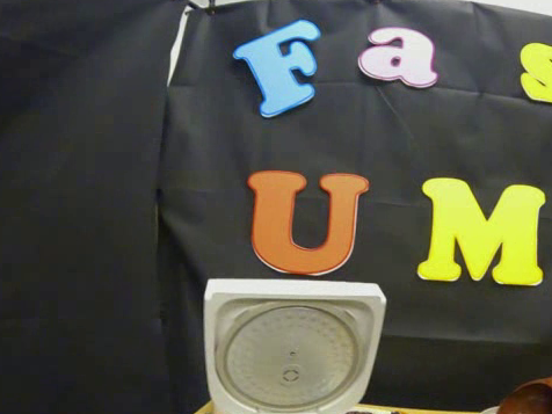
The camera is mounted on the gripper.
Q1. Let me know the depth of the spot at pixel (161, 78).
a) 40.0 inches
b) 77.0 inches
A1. a) 40.0 inches

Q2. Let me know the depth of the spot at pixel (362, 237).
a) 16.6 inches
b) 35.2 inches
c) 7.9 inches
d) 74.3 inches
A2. b) 35.2 inches

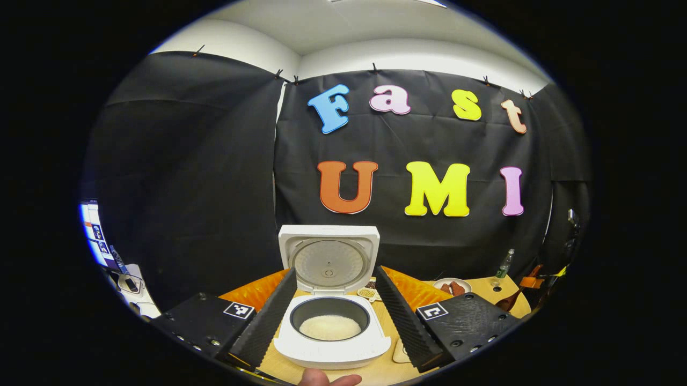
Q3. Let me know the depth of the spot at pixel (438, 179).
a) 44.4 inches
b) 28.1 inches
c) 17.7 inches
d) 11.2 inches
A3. b) 28.1 inches

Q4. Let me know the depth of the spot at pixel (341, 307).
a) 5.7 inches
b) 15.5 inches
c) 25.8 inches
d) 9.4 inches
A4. b) 15.5 inches

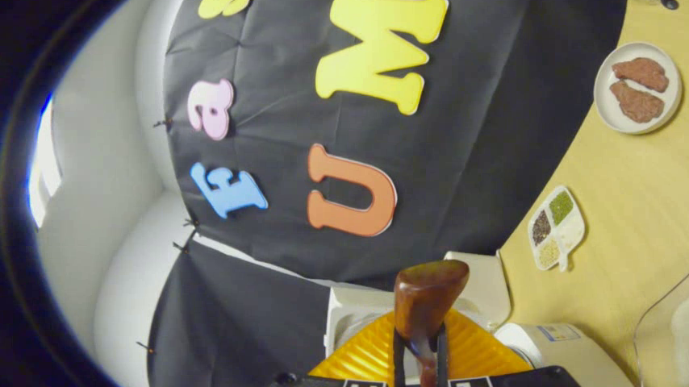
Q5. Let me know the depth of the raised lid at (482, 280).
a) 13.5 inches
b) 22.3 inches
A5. b) 22.3 inches

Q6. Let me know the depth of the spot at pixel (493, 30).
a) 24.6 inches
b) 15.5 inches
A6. b) 15.5 inches

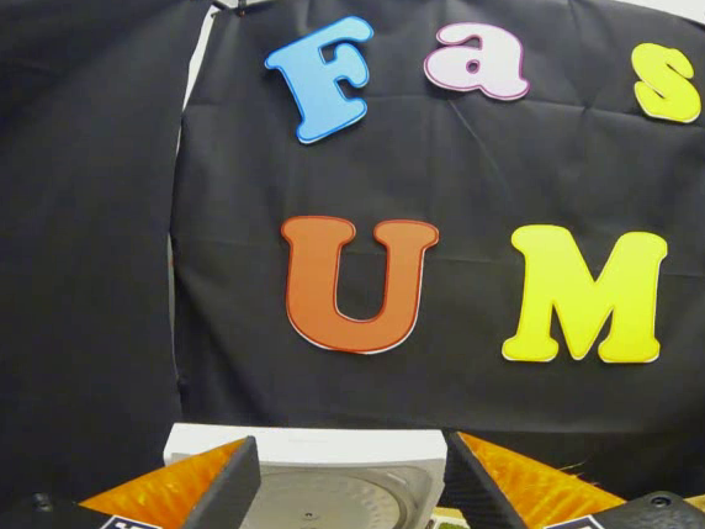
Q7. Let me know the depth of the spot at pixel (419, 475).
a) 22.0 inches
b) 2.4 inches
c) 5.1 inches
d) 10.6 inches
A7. d) 10.6 inches

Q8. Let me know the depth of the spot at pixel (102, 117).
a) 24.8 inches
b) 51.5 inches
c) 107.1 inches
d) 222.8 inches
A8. a) 24.8 inches

